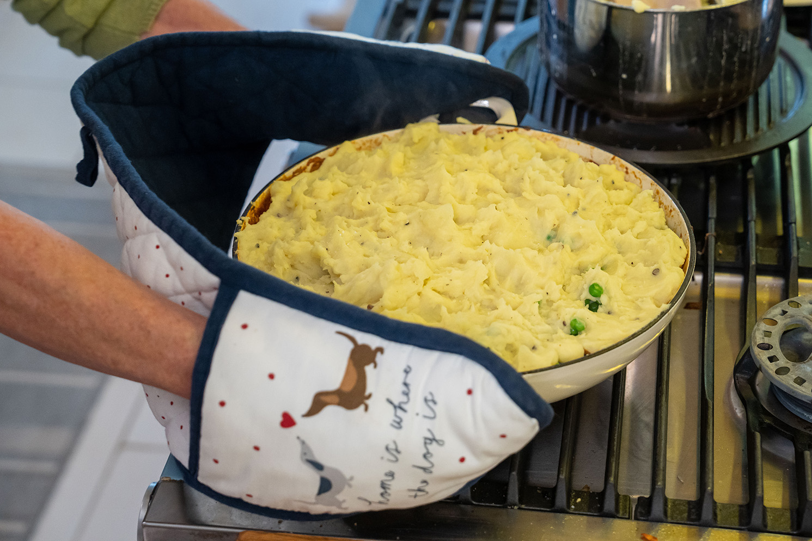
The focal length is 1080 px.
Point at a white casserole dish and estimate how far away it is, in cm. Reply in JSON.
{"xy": [593, 361], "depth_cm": 66.7}
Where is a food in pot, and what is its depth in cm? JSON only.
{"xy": [476, 239], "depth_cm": 78.5}
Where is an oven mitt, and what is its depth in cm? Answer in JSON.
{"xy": [266, 332], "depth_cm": 61.7}
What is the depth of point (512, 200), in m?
0.816
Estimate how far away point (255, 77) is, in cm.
88.8
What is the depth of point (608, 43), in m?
0.886
